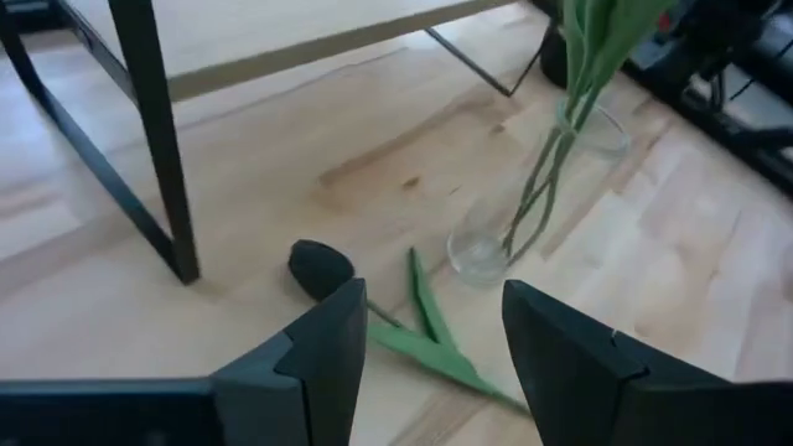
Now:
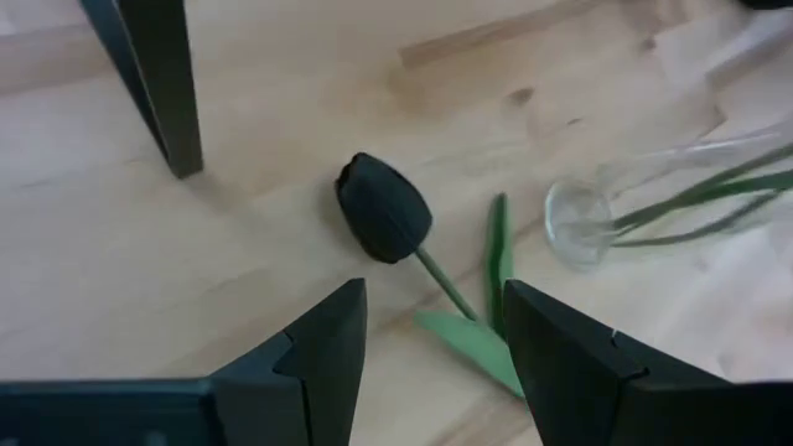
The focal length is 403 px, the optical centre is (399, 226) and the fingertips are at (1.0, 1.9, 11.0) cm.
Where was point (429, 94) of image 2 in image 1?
[343, 198]
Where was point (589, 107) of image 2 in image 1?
[463, 178]
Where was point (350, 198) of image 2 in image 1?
[298, 268]
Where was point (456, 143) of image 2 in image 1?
[370, 222]
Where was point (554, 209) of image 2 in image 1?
[455, 248]
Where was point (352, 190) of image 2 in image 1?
[297, 262]
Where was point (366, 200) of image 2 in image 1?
[305, 263]
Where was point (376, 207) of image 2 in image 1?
[312, 266]
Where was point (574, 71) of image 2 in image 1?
[446, 159]
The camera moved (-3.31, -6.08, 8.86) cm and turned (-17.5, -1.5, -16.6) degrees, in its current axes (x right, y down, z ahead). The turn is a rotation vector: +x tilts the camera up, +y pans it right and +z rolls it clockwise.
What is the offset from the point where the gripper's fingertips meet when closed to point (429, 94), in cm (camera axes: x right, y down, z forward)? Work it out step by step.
In image 1: (343, 198)
Lens distortion: small
Corrected for the turn = (343, 198) rotated by (17.5, 1.5, 16.6) degrees = (380, 55)
Disparity in x = 380 - 429 = -49 px
Pixels from centre = 380 - 399 = -19 px
Depth = (focal length * move right - pixels from centre * move ahead) / disparity = (403 * (-3.31) - (-19) * 8.86) / (-49) = (-1333.93 - (-168.34)) / (-49) = -1165.59 / (-49) = 23.8 cm
Right of the camera = (x - centre x) * depth / focal length = (429 - 399) * 23.8 / 403 = 1.8 cm
Down from the camera = (y - centre y) * depth / focal length = (94 - 226) * 23.8 / 403 = -7.8 cm
From the fingertips = (right, down, depth) - fingertips = (1.8, -7.8, 23.8) - (1.0, 1.9, 11.0) = (0.8, -9.7, 12.8) cm
Between the fingers? no
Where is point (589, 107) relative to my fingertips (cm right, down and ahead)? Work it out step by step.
In image 1: (463, 178)
Lens distortion: small
Corrected for the turn = (463, 178) rotated by (17.5, 1.5, 16.6) degrees = (510, 70)
Disparity in x = 510 - 589 = -79 px
Pixels from centre = 510 - 399 = 111 px
Depth = (focal length * move right - pixels from centre * move ahead) / disparity = (403 * (-3.31) - 111 * 8.86) / (-79) = (-1333.93 - 983.46) / (-79) = -2317.39 / (-79) = 29.3 cm
Right of the camera: about 13.8 cm
Down from the camera: about -8.8 cm
From the fingertips = (right, down, depth) - fingertips = (13.8, -8.8, 29.3) - (1.0, 1.9, 11.0) = (12.8, -10.7, 18.3) cm
Between the fingers? no
